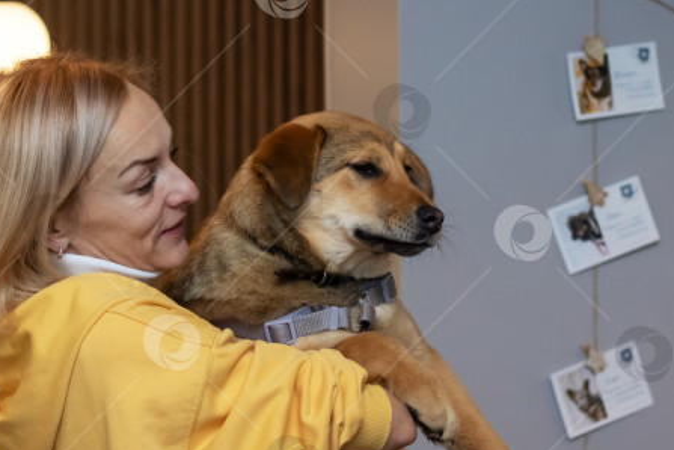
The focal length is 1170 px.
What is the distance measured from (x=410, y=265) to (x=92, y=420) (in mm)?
1413

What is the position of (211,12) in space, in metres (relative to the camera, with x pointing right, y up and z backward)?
(-0.61, 1.03, -5.69)

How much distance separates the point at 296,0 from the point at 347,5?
1.98 metres

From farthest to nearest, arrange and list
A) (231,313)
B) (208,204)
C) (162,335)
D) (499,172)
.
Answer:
(208,204) > (499,172) > (231,313) > (162,335)

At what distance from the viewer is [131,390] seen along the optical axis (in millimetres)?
1147

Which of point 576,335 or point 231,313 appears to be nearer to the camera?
point 231,313

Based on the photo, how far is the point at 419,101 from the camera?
8.39ft

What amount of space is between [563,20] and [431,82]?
0.35 metres

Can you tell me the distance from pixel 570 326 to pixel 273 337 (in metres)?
1.22

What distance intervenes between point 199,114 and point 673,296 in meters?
3.40

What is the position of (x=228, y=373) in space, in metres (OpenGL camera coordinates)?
(-0.11, -0.15, -1.19)

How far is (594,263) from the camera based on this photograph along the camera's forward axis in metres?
2.67

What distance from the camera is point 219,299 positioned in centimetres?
168

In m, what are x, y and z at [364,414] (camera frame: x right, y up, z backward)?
(0.03, -0.20, -1.24)

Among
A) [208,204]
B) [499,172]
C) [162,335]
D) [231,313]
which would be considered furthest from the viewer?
[208,204]

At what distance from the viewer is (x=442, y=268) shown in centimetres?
255

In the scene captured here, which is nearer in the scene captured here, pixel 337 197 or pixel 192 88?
pixel 337 197

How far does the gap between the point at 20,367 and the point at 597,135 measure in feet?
5.80

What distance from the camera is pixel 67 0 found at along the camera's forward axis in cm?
554

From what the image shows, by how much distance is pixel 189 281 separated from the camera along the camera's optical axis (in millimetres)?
1738

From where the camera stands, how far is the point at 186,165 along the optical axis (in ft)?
18.4

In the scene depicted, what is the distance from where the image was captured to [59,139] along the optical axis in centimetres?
129

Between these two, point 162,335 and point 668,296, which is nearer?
point 162,335
